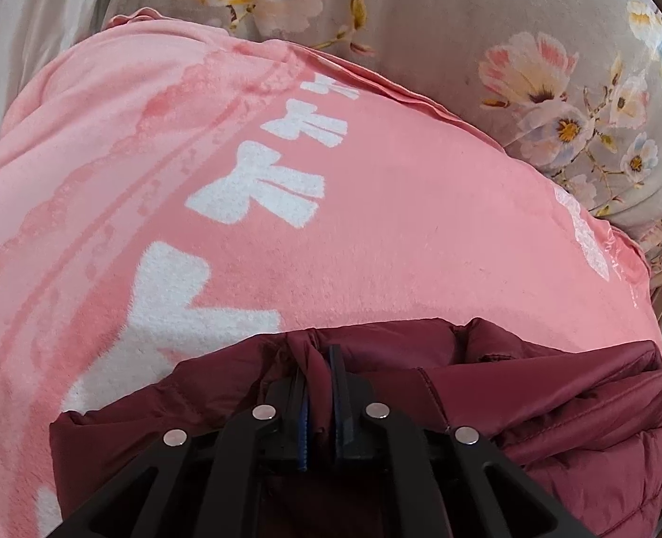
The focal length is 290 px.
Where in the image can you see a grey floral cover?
[555,92]

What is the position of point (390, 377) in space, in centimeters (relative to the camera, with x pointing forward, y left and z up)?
(11.0, -2.4, -4.4)

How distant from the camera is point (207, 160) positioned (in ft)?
0.731

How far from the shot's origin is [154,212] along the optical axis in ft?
0.548

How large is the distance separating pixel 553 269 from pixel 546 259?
0.058ft

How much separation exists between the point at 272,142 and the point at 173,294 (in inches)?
7.74

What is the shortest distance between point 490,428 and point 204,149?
0.289 metres

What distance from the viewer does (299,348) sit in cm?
10.9

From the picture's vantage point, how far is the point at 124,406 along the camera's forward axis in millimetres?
86

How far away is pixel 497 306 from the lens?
0.704ft

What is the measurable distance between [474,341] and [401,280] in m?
0.071

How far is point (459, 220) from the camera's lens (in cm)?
28.2

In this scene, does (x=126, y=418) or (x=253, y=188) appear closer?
(x=126, y=418)

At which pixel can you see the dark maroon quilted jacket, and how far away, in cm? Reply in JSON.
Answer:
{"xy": [531, 399], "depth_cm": 9.6}

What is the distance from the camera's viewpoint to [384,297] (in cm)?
18.3

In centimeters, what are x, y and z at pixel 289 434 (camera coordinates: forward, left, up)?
(6.8, 1.1, -4.4)

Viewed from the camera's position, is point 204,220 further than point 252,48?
No

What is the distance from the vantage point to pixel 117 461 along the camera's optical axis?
6.0cm

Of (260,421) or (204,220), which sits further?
(204,220)
